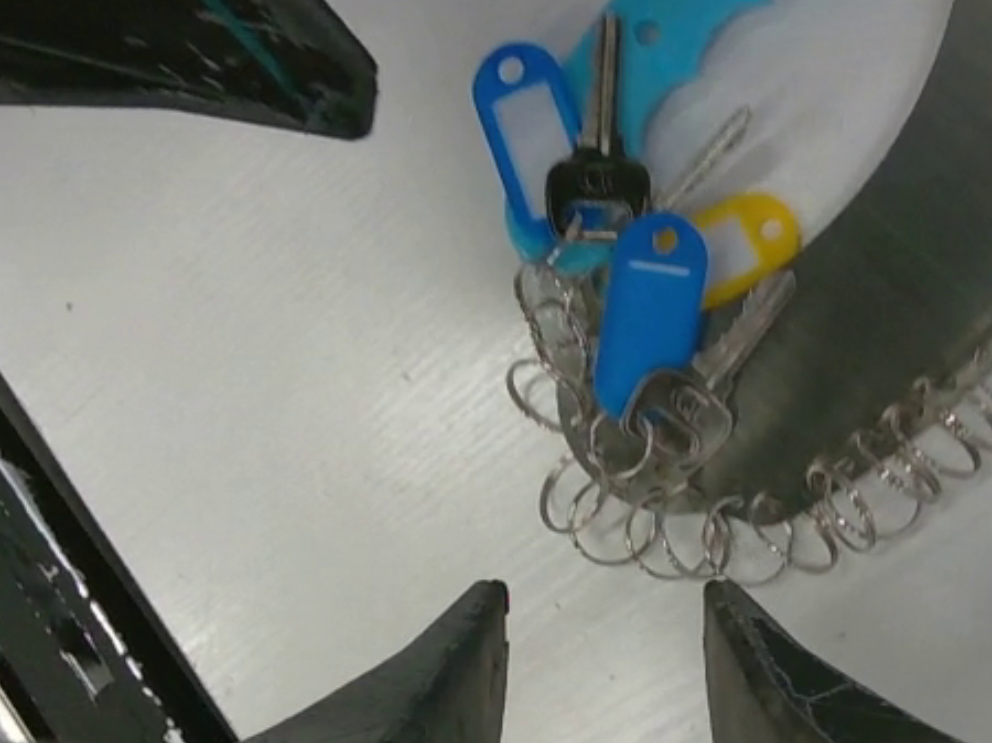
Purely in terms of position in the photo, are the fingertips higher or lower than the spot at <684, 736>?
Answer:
Higher
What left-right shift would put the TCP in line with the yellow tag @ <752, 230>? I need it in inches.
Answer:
Right: 1.3 inches
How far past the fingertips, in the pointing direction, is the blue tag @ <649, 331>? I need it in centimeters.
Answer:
7.3 centimeters
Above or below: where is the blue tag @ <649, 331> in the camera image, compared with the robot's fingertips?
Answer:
Above
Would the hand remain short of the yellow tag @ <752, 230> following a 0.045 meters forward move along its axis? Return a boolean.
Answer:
True
